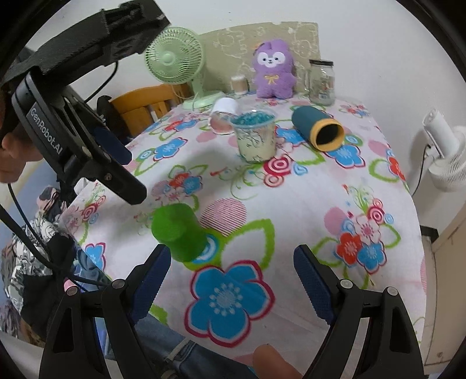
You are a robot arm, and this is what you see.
Getting the green cup to the plush toy means moving it which way on screen, right or left?
right
Relative to the plush toy located at 272,62, where is the green fan located at 175,57 along the camera's left/right, up/down and forward/back axes? Give it in cm. A rough figure will do. Count right and down and forward as positive.
-30, -1, -3
Relative to the photo, should the green cup be pushed down or up so it arrives at the plush toy?
up
Imagine the robot picked up the green cup and placed it at the plush toy. Would it have moved the object closer to the camera or farther from the camera?
farther
